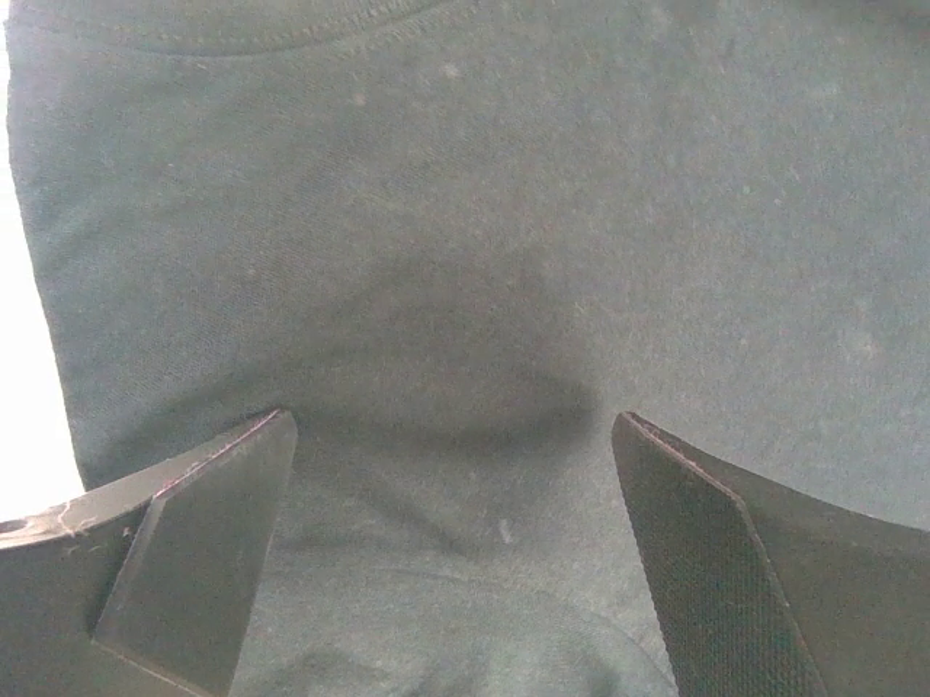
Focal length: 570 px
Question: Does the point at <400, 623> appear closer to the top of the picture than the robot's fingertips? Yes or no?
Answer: no

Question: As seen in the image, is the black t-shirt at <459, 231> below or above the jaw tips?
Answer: above

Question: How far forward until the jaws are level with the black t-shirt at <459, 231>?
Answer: around 3.2 cm

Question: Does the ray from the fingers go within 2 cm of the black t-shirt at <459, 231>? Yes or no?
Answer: no

